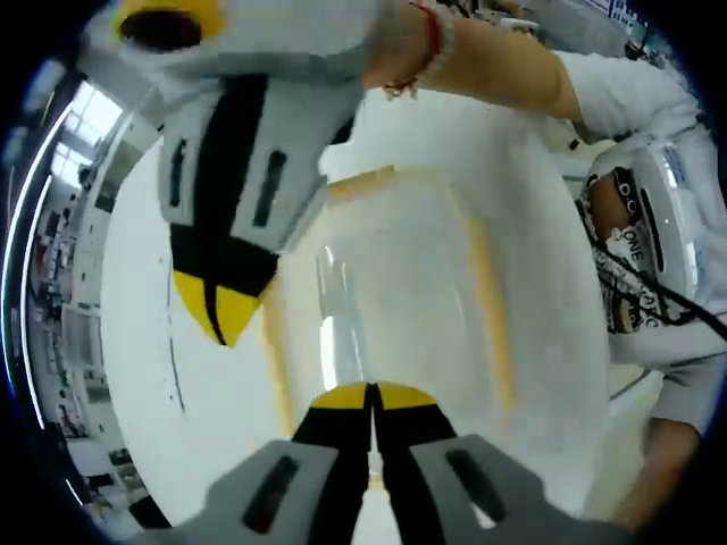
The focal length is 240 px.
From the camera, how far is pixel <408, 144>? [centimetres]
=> About 23.8 cm.
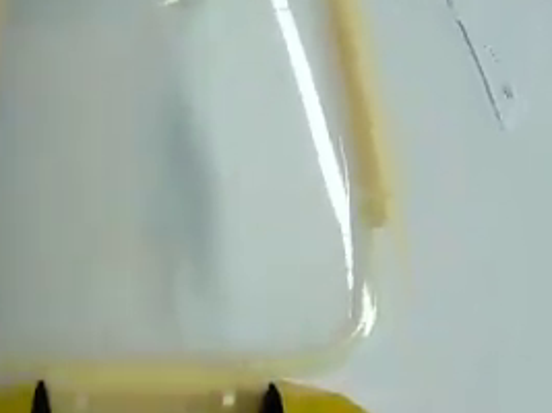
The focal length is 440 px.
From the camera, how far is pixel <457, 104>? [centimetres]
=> About 36.5 cm.
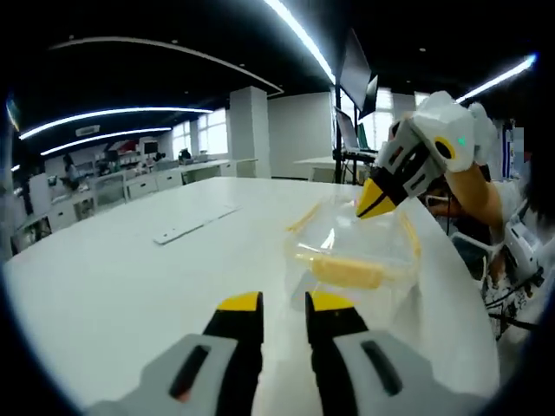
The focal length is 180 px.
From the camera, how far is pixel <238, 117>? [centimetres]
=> About 417.3 cm.
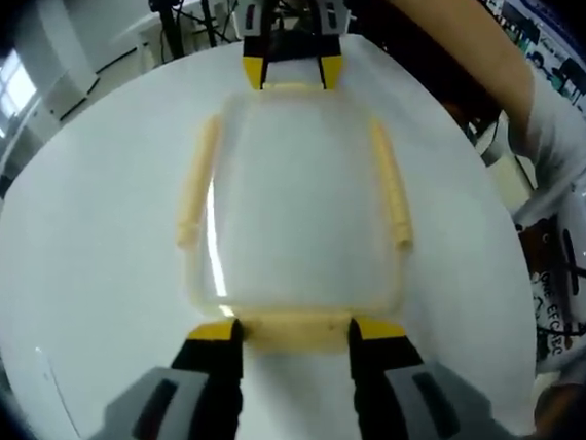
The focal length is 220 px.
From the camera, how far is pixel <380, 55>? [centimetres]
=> About 25.3 cm.
